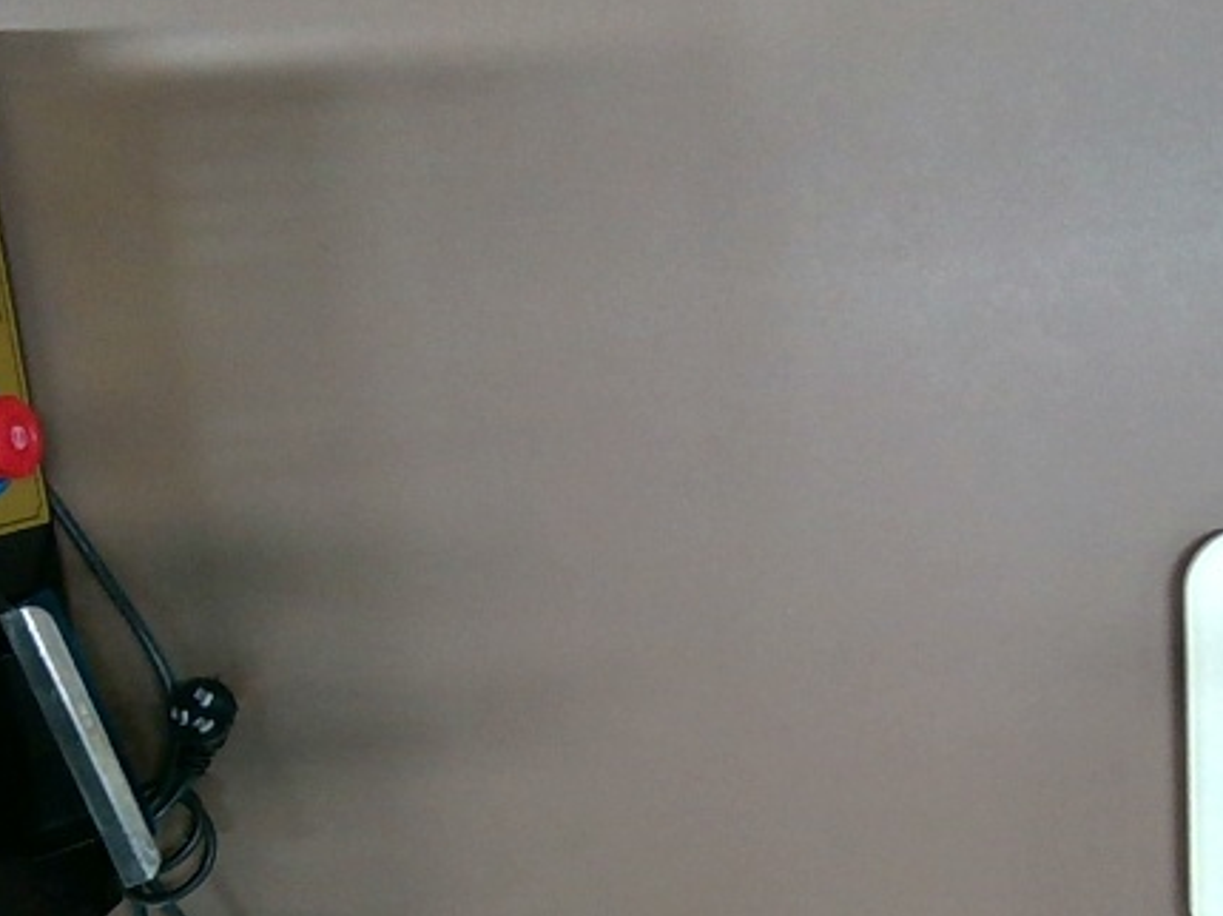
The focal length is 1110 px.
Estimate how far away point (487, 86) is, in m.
0.563
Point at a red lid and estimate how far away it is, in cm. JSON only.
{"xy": [1, 425], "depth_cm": 50.8}
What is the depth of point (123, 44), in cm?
55.3
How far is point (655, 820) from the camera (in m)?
0.640
